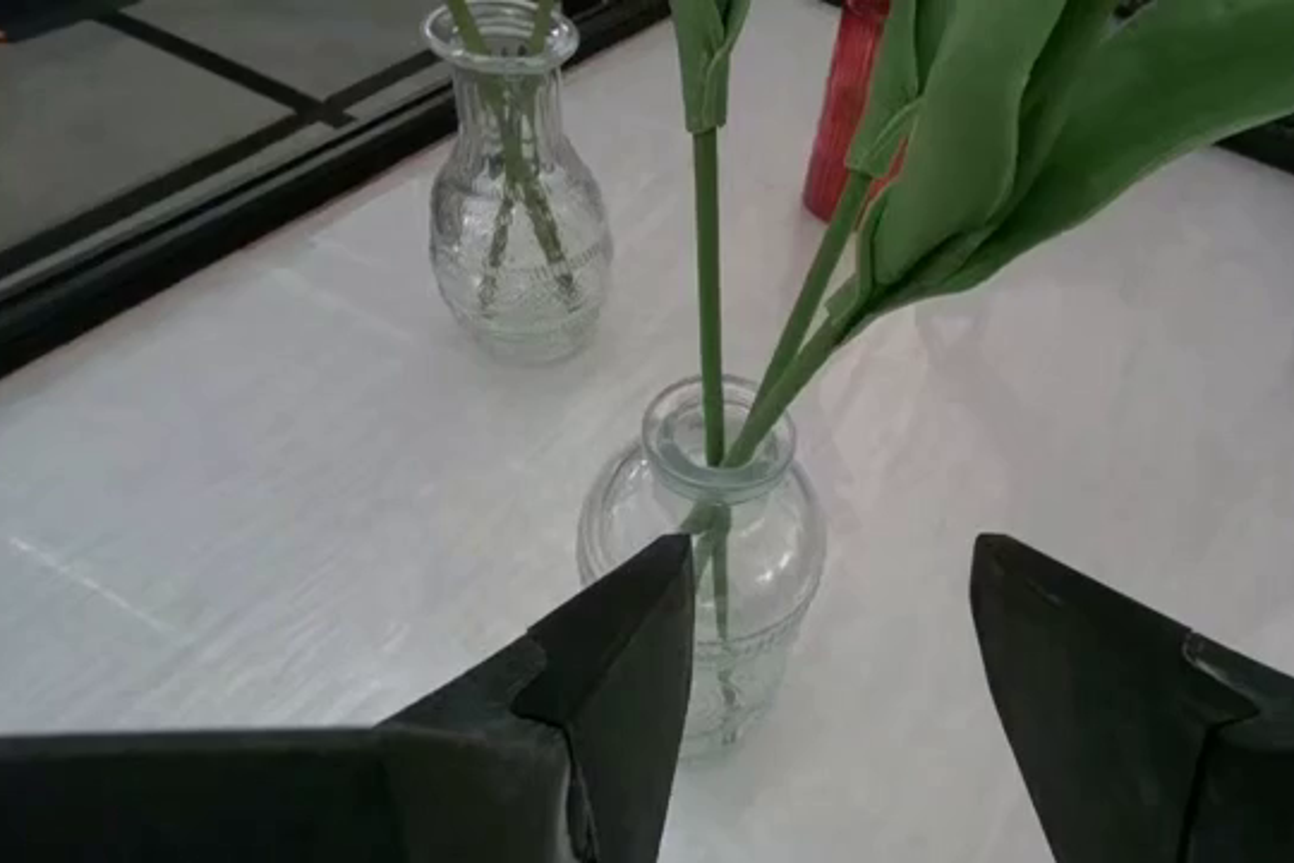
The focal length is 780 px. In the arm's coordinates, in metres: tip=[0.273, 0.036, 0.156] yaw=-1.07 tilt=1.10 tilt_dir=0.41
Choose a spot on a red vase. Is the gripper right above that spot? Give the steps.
Red vase: pixel (837, 118)
Spot straight below the gripper: below the picture
Offset right in the picture ≈ 0.046 m
Offset up in the picture ≈ 0.343 m
Picture right, in the arm's axes = (cos(yaw), sin(yaw)) = (cos(-1.07), sin(-1.07)) = (0.480, -0.877)
Picture up, in the arm's axes = (-sin(yaw), cos(yaw)) = (0.877, 0.480)
Move = offset right × picture right + offset up × picture up = 0.046 × (0.480, -0.877) + 0.343 × (0.877, 0.480) = (0.323, 0.124) m
New position = tip + move = (0.273, 0.036) + (0.323, 0.124) = (0.596, 0.160) m
Distance to move = √(0.323² + 0.124²) = 0.346 m
Lined up (within 0.02 m)? 0.346 ≥ 0.02, so no
